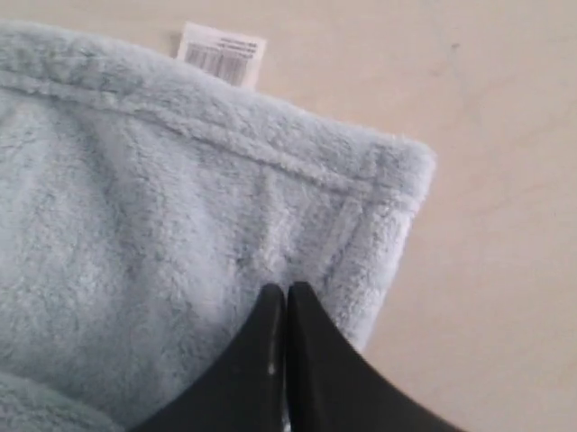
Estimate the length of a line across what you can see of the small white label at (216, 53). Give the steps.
Real size ~ 3.0 cm
Edges: (180, 45), (260, 64)
Size in pixels = sqrt((260 - 180)**2 + (64 - 45)**2) = 82 px
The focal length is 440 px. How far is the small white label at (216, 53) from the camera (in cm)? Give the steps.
Depth = focal length * real size / size in pixels = 440 * 3.0 / 82 = 16.1 cm
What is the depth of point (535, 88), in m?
0.154
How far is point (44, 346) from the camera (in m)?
0.133
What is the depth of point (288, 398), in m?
0.098
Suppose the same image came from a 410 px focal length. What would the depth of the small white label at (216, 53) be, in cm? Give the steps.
Depth = focal length * real size / size in pixels = 410 * 3.0 / 82 = 15.0 cm
